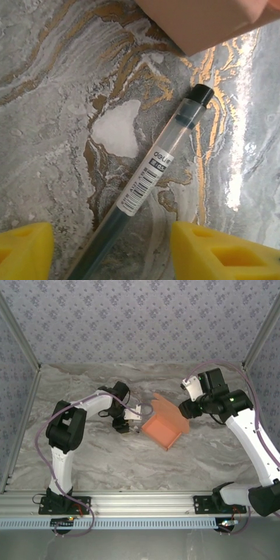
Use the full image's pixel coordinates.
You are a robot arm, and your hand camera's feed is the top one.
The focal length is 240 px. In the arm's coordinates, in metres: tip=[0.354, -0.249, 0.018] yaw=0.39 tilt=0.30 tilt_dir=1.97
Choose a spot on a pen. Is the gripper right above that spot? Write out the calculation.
Pen: pixel (160, 164)
Where the gripper would land: (111, 235)
Error right in the picture ≈ 0.018 m
Error up in the picture ≈ 0.030 m
Picture right, in the arm's axes = (cos(yaw), sin(yaw)) = (cos(0.39), sin(0.39)) = (0.925, 0.380)
Picture up, in the arm's axes = (-sin(yaw), cos(yaw)) = (-0.380, 0.925)
Move = error right × picture right + error up × picture up = 0.018 × (0.925, 0.380) + 0.030 × (-0.380, 0.925) = (0.005, 0.035) m
New position = tip + move = (0.354, -0.249) + (0.005, 0.035) = (0.359, -0.214) m
Length of the move = √(0.005² + 0.035²) = 0.035 m
Lined up (within 0.02 m)? 0.035 ≥ 0.02, so no
